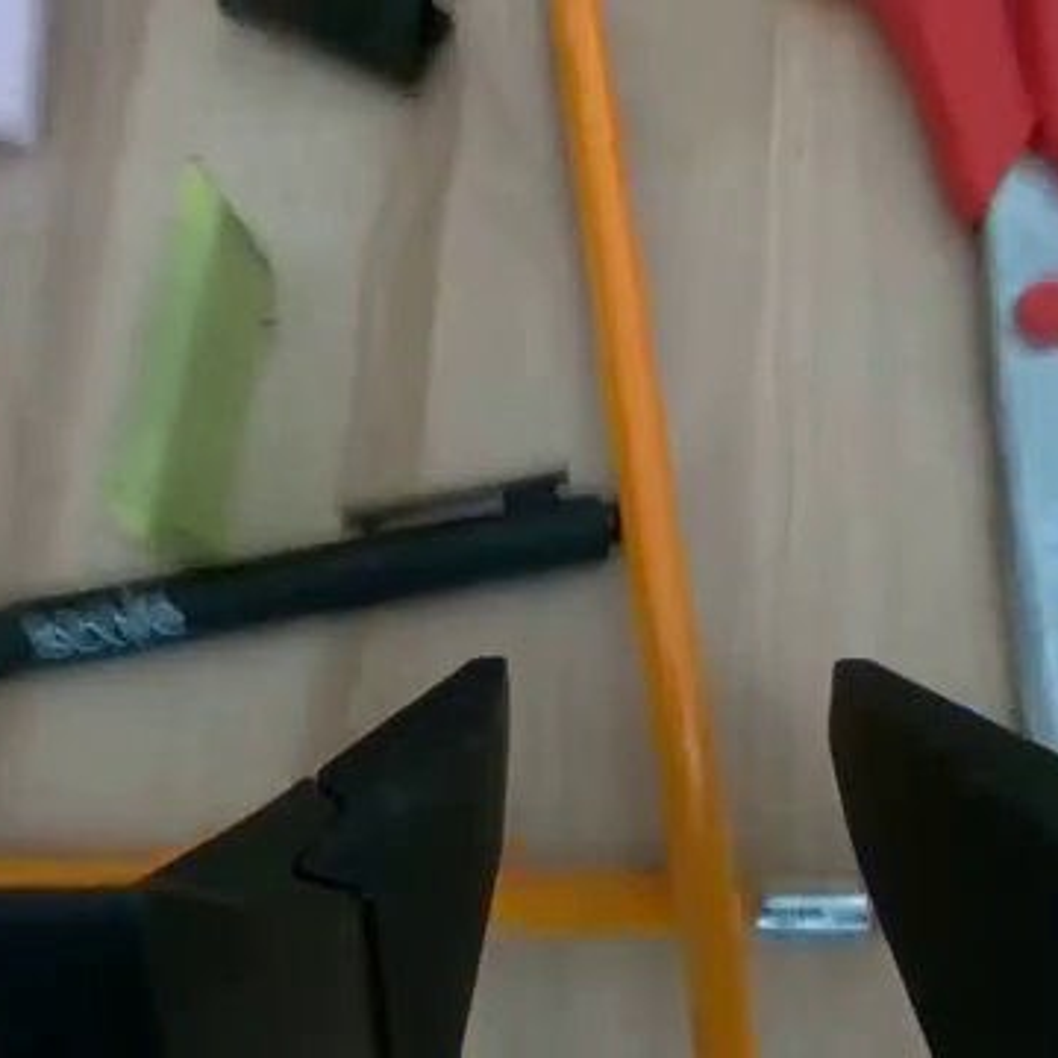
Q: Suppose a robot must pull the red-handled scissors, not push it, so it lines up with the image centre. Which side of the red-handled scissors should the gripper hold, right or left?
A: left
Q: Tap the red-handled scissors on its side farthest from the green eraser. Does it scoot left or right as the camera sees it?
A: left
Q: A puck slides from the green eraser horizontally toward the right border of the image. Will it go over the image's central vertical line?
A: yes
